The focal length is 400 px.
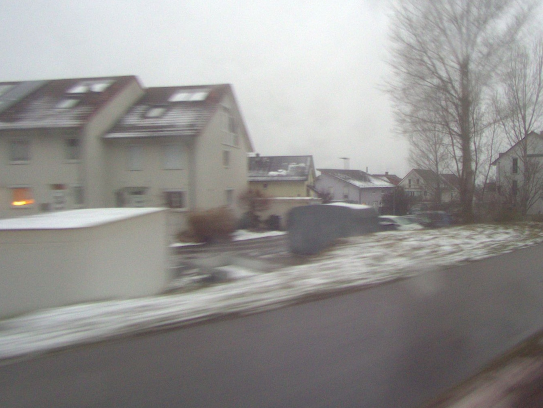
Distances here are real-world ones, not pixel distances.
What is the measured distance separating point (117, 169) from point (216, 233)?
8.02 meters

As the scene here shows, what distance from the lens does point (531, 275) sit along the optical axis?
731 centimetres

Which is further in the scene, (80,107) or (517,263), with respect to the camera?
(80,107)

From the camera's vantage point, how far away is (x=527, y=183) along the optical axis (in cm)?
4213

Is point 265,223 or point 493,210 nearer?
point 493,210

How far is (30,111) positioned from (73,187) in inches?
229

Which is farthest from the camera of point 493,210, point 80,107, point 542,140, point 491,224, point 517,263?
point 542,140

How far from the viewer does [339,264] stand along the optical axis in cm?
777

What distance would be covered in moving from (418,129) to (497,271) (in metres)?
17.1

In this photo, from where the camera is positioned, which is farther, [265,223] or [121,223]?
[265,223]

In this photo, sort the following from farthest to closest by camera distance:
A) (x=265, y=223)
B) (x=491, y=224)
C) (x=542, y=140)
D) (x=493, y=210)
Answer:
1. (x=542, y=140)
2. (x=265, y=223)
3. (x=493, y=210)
4. (x=491, y=224)

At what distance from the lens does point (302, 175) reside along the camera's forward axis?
50252 millimetres

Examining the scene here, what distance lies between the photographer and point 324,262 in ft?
26.2

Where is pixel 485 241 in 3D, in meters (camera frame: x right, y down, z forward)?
(7.47, 1.28, 13.40)

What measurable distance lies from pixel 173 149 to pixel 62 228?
19065 mm

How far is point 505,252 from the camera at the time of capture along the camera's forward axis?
10.2 m

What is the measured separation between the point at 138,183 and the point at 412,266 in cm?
2188

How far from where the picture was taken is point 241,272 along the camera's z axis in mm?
12919

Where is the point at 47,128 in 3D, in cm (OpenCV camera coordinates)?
(-1295, -423, 2470)

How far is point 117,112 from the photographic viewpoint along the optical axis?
28.0 metres

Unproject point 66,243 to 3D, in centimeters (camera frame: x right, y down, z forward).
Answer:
(-368, 68, 766)

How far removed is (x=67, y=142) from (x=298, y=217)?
15.4 metres

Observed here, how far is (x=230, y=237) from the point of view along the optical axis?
2554cm
